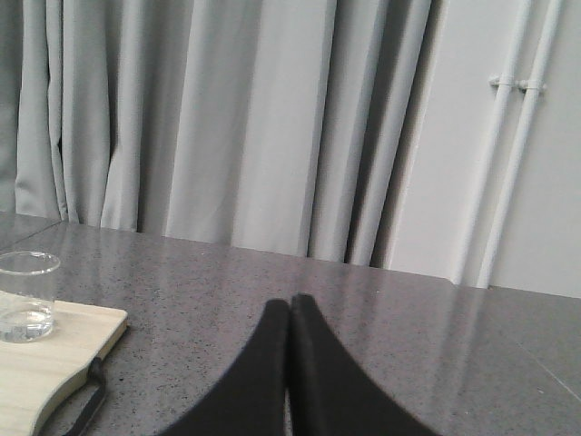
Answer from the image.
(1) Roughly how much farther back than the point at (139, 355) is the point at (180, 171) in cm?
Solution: About 34.2 centimeters further away.
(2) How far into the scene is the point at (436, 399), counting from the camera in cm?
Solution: That's 41.3 centimeters.
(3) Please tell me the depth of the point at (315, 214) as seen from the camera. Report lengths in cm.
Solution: Close to 78.4 centimeters.
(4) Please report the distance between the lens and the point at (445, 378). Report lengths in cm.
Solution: The point at (445, 378) sits about 45.2 centimeters away.
